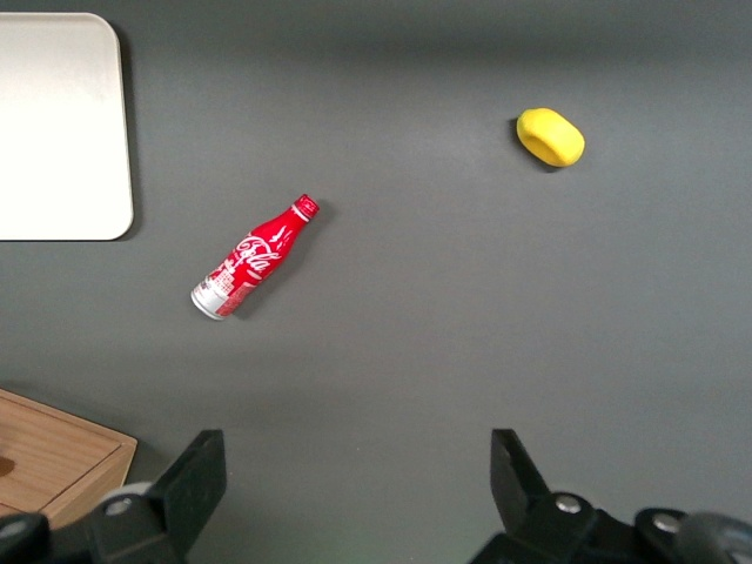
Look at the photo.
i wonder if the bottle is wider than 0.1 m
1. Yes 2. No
2
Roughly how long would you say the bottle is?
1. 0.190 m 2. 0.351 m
1
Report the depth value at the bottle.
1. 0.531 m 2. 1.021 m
1
